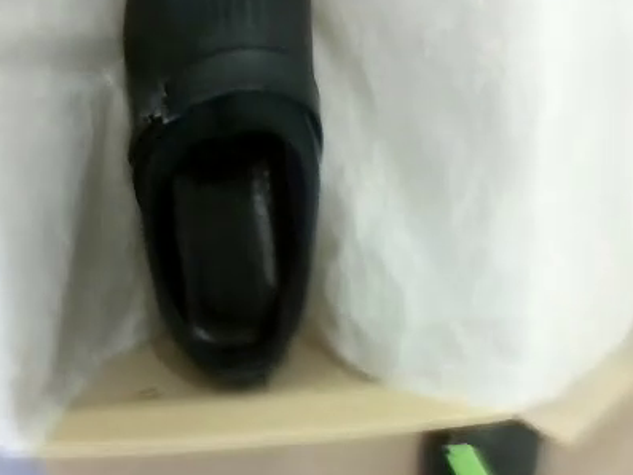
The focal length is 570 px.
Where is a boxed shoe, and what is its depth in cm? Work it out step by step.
Location: (225, 149)
Edges: (129, 152), (320, 143)
Apparent size = sqrt((320 - 129)**2 + (152 - 143)**2) = 191 px
True size ~ 7.5 cm
Distance from the camera = focal length * true size / apparent size = 570 * 7.5 / 191 = 22.4 cm
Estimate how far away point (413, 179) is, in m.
0.227
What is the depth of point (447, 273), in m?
0.225
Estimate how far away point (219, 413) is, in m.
0.236
